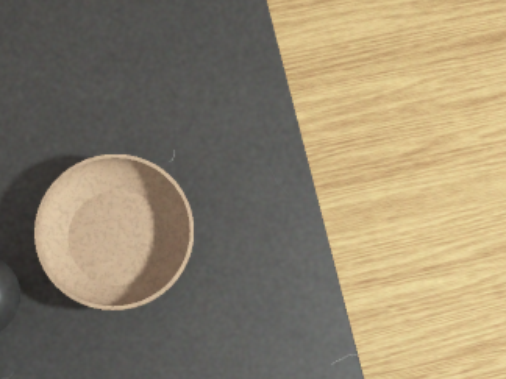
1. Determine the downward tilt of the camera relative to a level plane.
75 degrees
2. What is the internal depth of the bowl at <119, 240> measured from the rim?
27mm
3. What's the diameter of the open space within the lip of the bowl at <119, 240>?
120mm
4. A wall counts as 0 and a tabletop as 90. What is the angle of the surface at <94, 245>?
90 degrees
